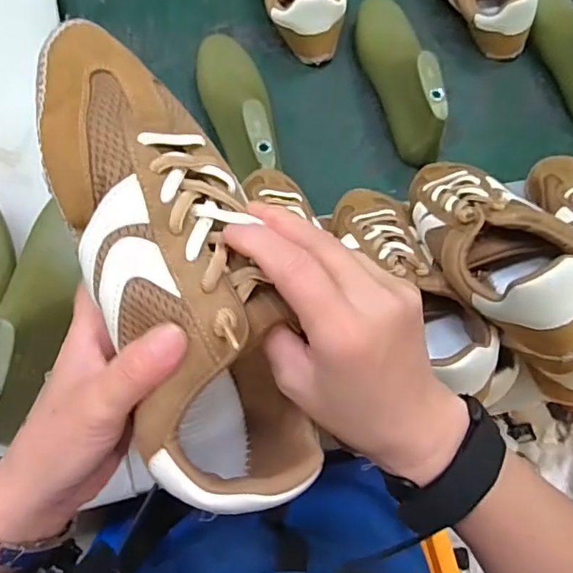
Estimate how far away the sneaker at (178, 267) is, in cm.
25.3
